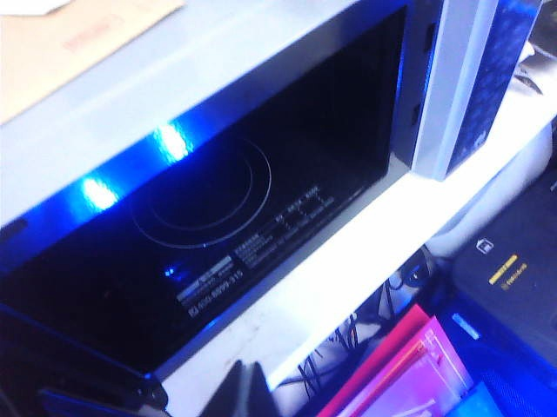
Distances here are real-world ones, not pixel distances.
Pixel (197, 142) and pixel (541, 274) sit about 0.630 m from each other.
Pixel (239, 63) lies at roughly 0.204 m from the camera.
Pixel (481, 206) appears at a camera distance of 0.711 m.
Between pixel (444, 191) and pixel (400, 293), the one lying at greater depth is pixel (400, 293).
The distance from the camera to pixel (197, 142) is 0.210 m.
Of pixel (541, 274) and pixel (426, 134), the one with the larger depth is pixel (541, 274).
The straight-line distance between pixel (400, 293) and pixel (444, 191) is 0.423 m.
